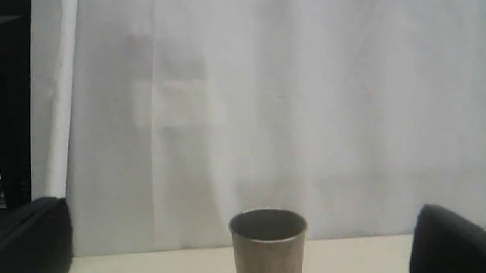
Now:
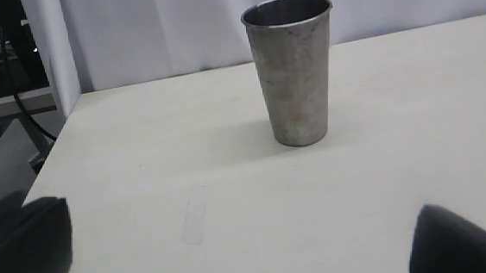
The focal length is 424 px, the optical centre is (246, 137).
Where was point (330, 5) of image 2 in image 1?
[306, 226]
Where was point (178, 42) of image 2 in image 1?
[165, 221]
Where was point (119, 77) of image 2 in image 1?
[102, 246]
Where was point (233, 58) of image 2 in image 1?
[214, 241]
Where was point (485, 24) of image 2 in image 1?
hidden
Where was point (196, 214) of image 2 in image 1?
out of view
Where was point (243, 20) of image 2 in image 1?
[230, 226]
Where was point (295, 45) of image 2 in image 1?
[273, 258]
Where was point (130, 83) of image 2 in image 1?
[112, 253]
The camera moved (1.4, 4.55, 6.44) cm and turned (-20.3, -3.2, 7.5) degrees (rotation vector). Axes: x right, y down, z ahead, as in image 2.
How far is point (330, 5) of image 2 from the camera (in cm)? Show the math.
Same point in image 1: (306, 226)
Lens distortion: small
Without the rotation = (306, 226) rotated by (20.3, 3.2, -7.5) degrees = (331, 64)
Shift in y = 64 - 5 = 59 px
Pixels from centre = 64 - 137 = -73 px
Depth = (focal length * move down - pixels from centre * move ahead) / shift = (424 * 4.55 - (-73) * 6.44) / 59 = (1929.2 - (-470.12)) / 59 = 2399.32 / 59 = 40.7 cm
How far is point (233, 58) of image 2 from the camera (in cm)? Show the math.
Same point in image 1: (214, 241)
Lens distortion: small
Without the rotation = (214, 241) rotated by (20.3, 3.2, -7.5) degrees = (242, 91)
Shift in y = 91 - 58 = 33 px
Pixels from centre = 91 - 137 = -46 px
Depth = (focal length * move down - pixels from centre * move ahead) / shift = (424 * 4.55 - (-46) * 6.44) / 33 = (1929.2 - (-296.24)) / 33 = 2225.44 / 33 = 67.4 cm
